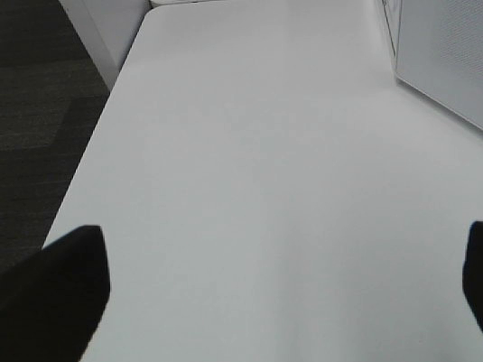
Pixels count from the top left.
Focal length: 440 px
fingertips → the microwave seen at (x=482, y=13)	316 mm.
